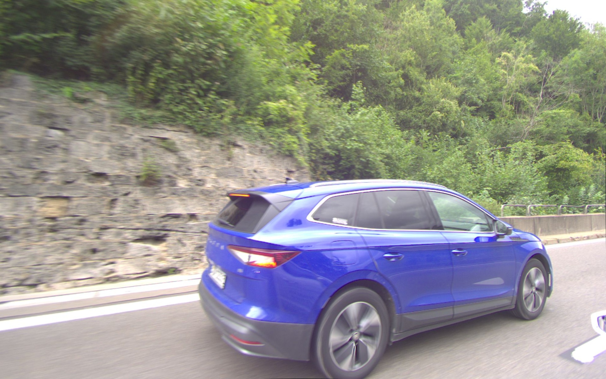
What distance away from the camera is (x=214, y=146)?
6.75 m

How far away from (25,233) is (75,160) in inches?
52.4

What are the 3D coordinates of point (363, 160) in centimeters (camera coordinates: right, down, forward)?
(198, -103, 1062)

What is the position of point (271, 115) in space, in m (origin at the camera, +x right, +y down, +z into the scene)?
(-0.82, -1.78, 7.52)

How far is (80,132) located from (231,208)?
494cm

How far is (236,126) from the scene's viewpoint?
7144 millimetres

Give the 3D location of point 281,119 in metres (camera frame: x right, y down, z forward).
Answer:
(-0.62, -1.80, 8.05)

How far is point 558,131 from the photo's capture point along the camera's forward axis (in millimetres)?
34800

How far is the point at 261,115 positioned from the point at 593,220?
16.0 m

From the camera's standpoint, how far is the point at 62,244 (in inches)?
195

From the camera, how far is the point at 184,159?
6.31 metres

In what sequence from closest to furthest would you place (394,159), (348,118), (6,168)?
(6,168), (348,118), (394,159)

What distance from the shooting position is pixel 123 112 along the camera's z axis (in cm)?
602

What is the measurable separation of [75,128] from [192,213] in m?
4.94

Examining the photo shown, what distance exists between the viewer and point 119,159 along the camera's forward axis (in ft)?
18.8

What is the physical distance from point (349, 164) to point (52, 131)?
24.4 feet

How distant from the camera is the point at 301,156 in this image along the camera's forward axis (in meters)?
7.55

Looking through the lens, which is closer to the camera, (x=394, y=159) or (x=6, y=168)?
(x=6, y=168)

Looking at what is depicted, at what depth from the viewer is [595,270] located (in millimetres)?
6247

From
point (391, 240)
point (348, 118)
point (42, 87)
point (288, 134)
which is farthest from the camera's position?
point (348, 118)

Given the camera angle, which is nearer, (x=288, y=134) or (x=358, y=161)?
(x=288, y=134)

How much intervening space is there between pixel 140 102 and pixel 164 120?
1.88 feet

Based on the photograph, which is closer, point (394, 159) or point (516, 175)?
point (394, 159)
